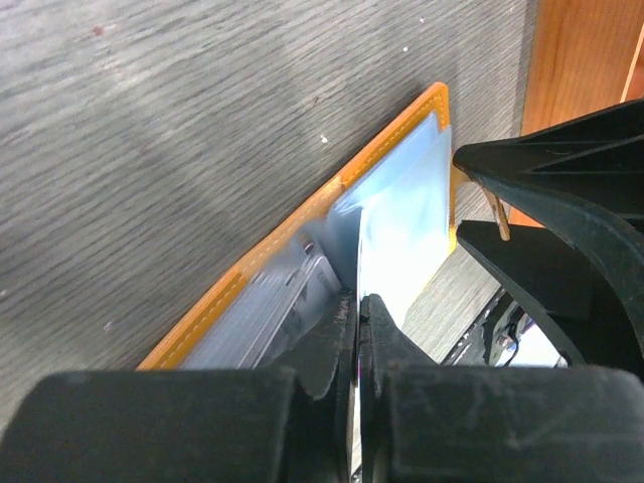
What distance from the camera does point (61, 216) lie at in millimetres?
91

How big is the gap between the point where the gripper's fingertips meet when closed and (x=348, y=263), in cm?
1.2

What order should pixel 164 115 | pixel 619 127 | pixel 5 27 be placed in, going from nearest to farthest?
pixel 5 27 < pixel 164 115 < pixel 619 127

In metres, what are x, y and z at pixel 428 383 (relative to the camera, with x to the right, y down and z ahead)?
(0.008, 0.011, 0.032)

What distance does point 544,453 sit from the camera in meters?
0.03

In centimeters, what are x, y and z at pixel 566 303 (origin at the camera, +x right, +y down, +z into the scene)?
(9.5, 2.4, 16.0)

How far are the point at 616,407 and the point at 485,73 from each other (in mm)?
190

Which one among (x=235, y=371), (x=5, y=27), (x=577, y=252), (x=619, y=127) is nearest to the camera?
(x=235, y=371)

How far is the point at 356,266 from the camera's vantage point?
152mm

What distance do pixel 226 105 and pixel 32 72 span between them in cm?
3.9

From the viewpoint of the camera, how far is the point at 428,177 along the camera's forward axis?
0.17 metres

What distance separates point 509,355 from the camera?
402 mm

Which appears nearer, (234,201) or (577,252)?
(234,201)

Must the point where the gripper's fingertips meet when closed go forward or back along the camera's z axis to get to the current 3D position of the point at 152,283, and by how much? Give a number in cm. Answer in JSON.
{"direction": "back", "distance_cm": 3.8}

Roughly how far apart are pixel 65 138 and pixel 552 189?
13.6 centimetres

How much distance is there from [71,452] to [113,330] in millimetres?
84

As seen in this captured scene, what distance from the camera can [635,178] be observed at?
136 millimetres

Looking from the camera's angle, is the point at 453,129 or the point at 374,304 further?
the point at 453,129

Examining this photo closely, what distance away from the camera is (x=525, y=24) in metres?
0.20

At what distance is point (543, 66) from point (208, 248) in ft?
0.65

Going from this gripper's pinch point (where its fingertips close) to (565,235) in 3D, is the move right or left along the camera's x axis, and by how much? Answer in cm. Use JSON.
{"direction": "right", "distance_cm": 6.8}

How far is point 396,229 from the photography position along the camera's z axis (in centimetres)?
17.1

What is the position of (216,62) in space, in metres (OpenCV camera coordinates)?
(-0.023, -0.040, 0.100)

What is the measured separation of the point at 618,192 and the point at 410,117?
73 millimetres

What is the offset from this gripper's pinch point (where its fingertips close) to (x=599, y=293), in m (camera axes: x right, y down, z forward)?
(0.097, 0.002, 0.011)

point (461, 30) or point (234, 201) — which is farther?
point (461, 30)

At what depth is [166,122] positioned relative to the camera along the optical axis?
3.85 inches
